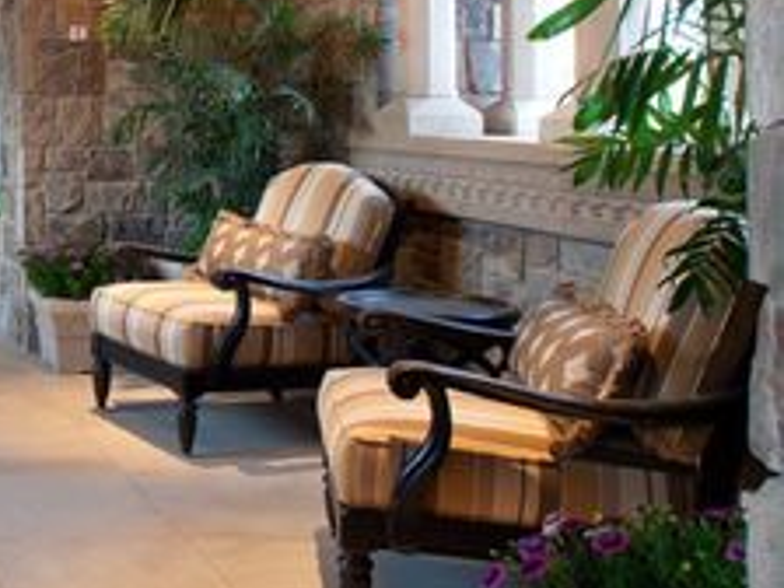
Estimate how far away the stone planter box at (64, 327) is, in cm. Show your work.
Edges: (61, 298), (61, 375)
True span ≈ 29.8 cm
Span in the image = 375 − 298 = 77 px
Focal length ≈ 2340 px
Depth = focal length × true span / span in the image = 2340 × 29.8 / 77 = 905.6 cm
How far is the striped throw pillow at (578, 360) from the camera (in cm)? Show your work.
Edges: (572, 293), (572, 442)
True span ≈ 29.6 cm
Span in the image = 442 − 293 = 149 px
Depth = focal length × true span / span in the image = 2340 × 29.6 / 149 = 464.9 cm
